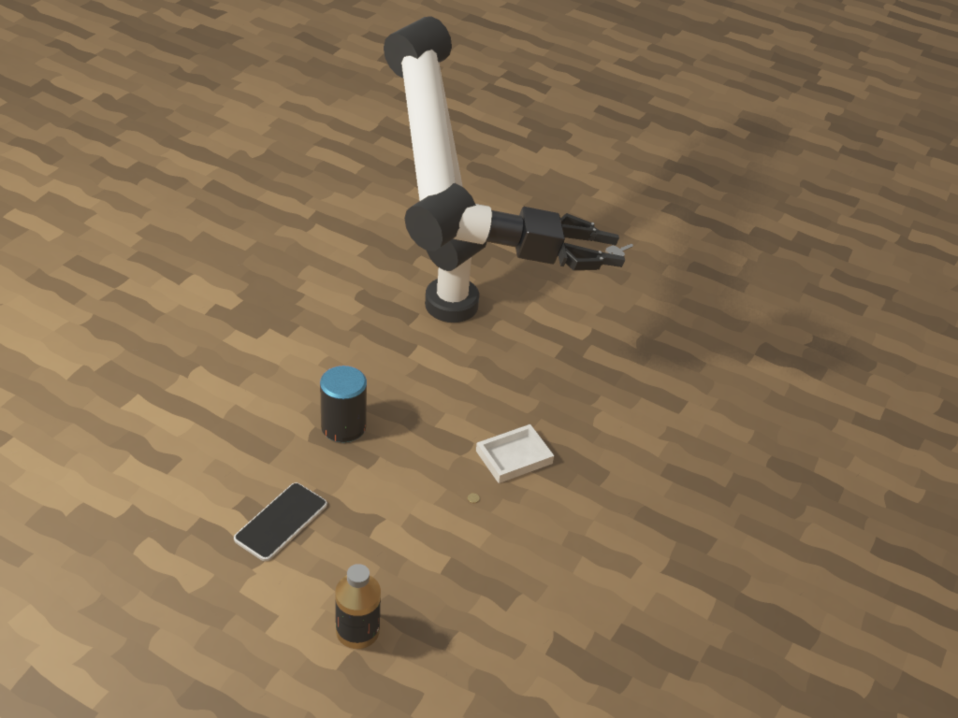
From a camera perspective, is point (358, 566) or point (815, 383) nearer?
point (358, 566)

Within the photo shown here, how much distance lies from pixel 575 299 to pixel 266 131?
2.650ft

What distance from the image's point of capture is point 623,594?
1846mm

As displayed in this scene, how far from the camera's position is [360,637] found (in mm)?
1725

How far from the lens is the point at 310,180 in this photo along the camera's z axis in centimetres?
253.7

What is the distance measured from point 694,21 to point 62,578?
2.130m

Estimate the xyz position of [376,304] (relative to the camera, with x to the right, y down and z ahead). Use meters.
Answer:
(-0.188, -0.100, 2.276)

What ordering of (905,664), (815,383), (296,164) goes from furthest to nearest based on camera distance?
1. (296,164)
2. (815,383)
3. (905,664)

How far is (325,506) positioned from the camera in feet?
6.289

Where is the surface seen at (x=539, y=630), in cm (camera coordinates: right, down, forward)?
(8.7, 39.1, 178.8)

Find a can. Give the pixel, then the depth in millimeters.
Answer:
(343, 403), 1956 millimeters

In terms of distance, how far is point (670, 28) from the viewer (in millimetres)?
3113

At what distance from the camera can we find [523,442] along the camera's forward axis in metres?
2.049

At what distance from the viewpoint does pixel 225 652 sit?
5.660 ft

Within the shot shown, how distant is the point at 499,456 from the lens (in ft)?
6.635

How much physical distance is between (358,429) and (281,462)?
0.135 m

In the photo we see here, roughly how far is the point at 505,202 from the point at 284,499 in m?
0.889

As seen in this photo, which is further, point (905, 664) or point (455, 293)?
point (455, 293)

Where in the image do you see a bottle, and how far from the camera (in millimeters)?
(357, 608), 1679 millimeters
